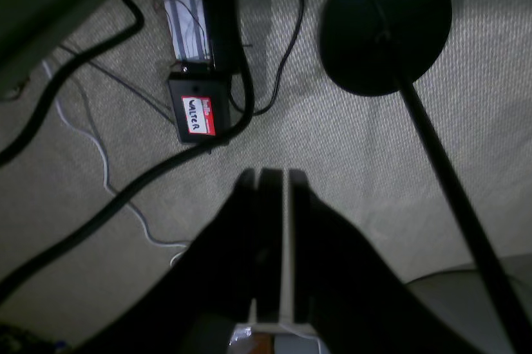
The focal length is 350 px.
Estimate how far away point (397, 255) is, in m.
1.11
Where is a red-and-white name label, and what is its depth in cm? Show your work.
Location: (196, 103)
Opposite edges: (195, 97), (201, 134)
Span in pixels = √((201 - 195)² + (134 - 97)²) = 37 px
Actual span ≈ 6.4 cm
Depth = focal length × actual span / span in pixels = 350 × 6.4 / 37 = 60.5 cm
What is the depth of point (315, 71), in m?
0.68
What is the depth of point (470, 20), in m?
0.63
